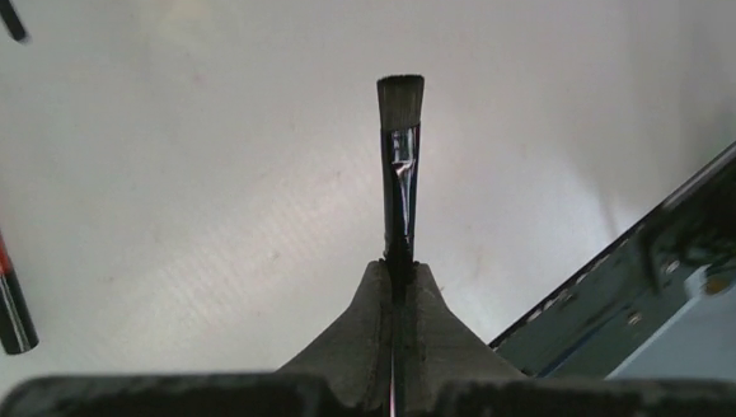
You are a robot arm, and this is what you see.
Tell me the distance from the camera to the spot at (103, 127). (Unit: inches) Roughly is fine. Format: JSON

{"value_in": 10}

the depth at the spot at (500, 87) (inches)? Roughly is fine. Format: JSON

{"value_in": 13}

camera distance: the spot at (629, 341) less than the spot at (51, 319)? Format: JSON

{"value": false}

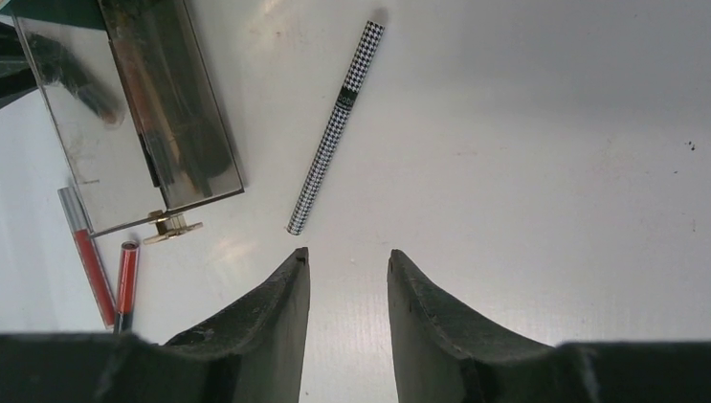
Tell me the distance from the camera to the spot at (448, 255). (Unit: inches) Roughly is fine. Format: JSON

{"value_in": 9}

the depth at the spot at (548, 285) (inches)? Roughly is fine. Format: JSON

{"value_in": 8}

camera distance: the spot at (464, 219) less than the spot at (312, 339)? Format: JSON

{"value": true}

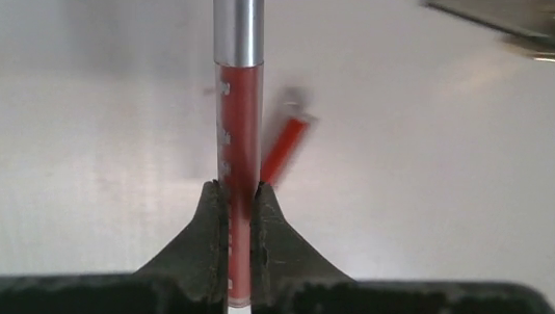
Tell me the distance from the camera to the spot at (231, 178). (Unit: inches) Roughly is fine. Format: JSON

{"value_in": 5}

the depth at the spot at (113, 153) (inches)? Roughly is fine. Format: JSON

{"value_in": 7}

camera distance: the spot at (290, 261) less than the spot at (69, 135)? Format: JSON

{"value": true}

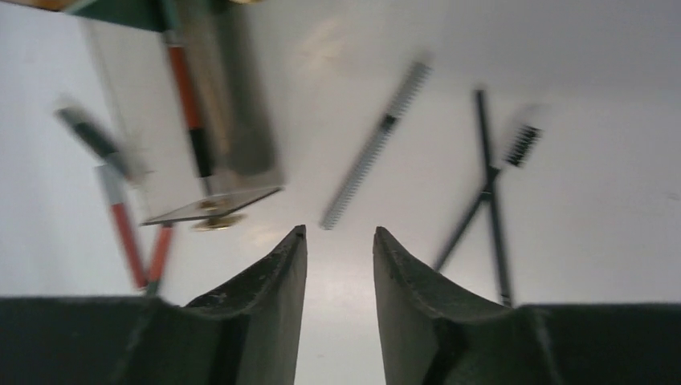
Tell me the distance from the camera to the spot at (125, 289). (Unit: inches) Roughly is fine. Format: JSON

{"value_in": 15}

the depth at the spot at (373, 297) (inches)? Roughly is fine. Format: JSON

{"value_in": 10}

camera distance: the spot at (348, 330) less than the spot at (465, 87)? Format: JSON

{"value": false}

